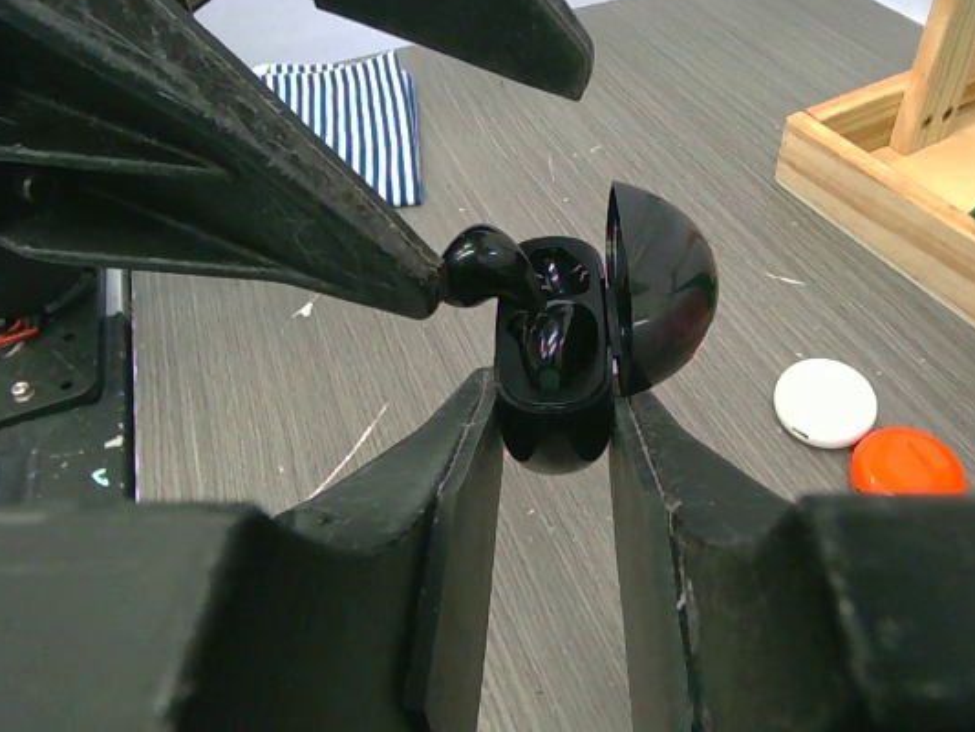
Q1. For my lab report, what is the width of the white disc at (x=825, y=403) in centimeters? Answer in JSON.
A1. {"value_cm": 4.9}

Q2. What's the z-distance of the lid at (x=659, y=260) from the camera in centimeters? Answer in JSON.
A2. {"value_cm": 11.6}

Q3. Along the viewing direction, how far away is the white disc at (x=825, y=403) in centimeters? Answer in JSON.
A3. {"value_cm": 35.4}

